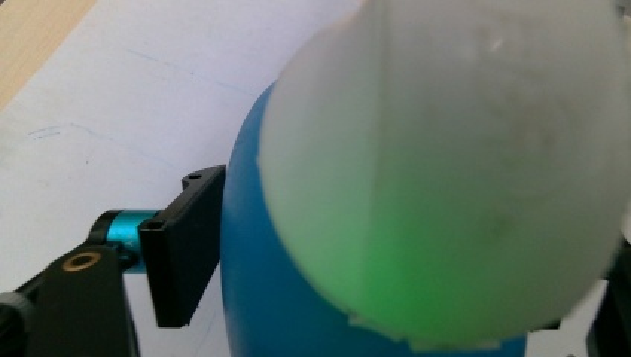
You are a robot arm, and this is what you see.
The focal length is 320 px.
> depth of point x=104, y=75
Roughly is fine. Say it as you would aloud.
twenty-four centimetres
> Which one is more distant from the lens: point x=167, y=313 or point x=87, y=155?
point x=87, y=155
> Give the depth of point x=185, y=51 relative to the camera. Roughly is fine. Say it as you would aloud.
twenty-five centimetres
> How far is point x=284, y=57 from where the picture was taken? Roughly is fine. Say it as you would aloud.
twenty-six centimetres
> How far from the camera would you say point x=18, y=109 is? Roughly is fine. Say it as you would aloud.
twenty-three centimetres
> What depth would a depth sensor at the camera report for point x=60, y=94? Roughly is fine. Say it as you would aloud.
twenty-four centimetres
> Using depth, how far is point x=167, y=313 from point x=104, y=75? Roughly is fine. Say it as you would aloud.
twenty-three centimetres
